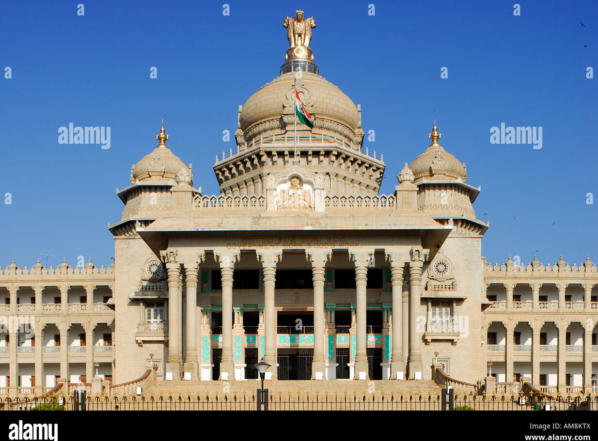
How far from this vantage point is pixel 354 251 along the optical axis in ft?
147

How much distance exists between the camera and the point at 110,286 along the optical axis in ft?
239

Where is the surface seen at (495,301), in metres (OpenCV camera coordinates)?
(18.81, 7.76, 74.29)

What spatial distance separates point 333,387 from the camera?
135ft

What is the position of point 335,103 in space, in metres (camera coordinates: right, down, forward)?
(3.02, -9.65, 64.01)

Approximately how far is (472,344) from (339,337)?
1264cm

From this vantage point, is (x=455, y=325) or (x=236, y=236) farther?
(x=455, y=325)

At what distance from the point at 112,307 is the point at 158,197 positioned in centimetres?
1071

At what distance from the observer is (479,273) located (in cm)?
5942

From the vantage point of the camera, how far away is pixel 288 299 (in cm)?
5055

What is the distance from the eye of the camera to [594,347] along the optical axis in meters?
72.8

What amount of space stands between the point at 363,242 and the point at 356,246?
0.46 meters

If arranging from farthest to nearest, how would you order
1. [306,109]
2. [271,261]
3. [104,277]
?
[104,277]
[306,109]
[271,261]

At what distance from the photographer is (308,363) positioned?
50.0 metres

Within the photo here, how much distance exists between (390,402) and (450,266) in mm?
22923

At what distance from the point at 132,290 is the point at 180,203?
1659cm

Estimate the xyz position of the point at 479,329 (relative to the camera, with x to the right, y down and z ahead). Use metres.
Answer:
(13.47, 8.17, 57.76)

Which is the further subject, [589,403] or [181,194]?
[181,194]

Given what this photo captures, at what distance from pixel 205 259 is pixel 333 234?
787 cm

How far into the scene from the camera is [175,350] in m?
44.9

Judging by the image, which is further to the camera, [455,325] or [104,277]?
[104,277]

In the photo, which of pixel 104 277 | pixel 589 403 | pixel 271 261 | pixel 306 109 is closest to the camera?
pixel 589 403

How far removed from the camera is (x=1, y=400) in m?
39.9
